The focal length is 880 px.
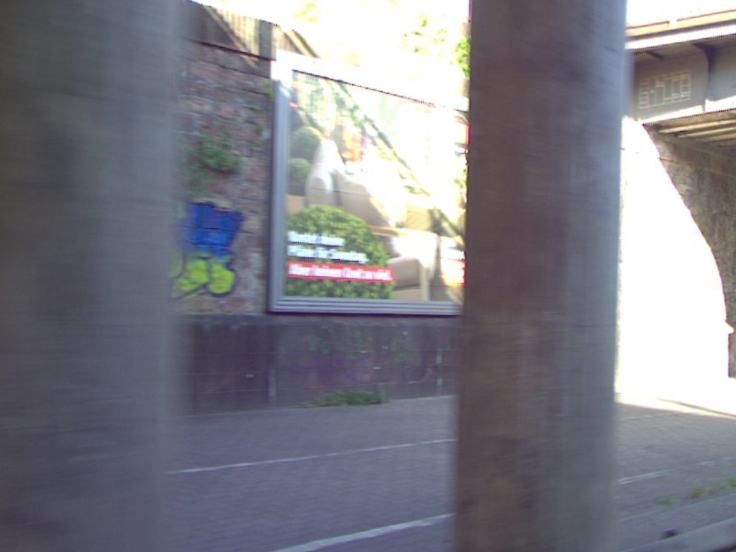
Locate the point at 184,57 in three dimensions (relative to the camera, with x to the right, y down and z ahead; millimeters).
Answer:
(-495, -560, 2368)

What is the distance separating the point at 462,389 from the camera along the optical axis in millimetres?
3429

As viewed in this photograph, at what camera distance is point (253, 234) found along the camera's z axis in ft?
32.7

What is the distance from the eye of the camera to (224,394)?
9.51 m

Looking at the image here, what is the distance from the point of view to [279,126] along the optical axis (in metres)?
10.1

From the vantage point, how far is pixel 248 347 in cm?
975

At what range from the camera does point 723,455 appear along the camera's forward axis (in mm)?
7905

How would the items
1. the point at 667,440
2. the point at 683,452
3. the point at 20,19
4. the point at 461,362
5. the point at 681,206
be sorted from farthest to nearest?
the point at 681,206 → the point at 667,440 → the point at 683,452 → the point at 461,362 → the point at 20,19

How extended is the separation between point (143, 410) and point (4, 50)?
292 inches

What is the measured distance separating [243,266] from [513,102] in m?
6.88

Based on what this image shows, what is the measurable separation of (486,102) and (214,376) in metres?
6.65

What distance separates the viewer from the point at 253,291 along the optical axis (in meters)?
9.96

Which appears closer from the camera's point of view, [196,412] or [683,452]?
[683,452]

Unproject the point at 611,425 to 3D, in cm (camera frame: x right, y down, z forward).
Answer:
(263, 156, 957)

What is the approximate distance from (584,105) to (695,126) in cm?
1368

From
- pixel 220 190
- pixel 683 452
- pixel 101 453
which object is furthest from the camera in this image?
pixel 220 190

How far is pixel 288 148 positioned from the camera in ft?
33.4

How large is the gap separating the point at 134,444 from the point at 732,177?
14.1 m

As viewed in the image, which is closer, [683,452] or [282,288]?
[683,452]

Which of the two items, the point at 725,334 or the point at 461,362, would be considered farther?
the point at 725,334

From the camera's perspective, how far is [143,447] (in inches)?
281

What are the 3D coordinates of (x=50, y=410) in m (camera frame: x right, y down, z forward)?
(-3.03, 1.23, 8.21)

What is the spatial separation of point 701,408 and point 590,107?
908 centimetres
